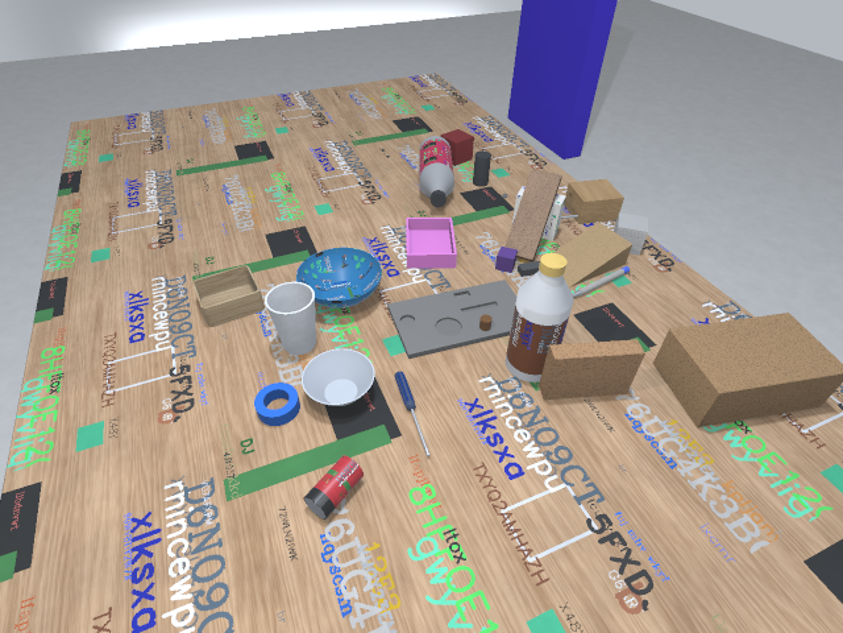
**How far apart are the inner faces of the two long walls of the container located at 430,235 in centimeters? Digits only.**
8

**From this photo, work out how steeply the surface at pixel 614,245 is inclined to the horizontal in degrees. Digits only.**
18

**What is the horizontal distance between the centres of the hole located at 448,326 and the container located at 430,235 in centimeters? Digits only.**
21

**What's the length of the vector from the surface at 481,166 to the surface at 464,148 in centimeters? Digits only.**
11

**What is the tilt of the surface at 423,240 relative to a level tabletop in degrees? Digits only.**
0

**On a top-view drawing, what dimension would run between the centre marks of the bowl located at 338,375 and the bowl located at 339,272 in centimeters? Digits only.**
20

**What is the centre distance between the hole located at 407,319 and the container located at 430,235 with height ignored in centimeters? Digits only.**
20

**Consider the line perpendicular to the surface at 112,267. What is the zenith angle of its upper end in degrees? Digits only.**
0

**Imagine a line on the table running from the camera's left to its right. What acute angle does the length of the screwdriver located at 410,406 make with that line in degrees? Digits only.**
73

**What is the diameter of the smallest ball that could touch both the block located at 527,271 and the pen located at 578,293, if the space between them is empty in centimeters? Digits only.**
7

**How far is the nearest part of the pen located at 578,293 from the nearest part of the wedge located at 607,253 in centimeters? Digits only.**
1

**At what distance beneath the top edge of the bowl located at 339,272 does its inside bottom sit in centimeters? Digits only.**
4

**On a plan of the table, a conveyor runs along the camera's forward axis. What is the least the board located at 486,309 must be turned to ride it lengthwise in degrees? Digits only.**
72

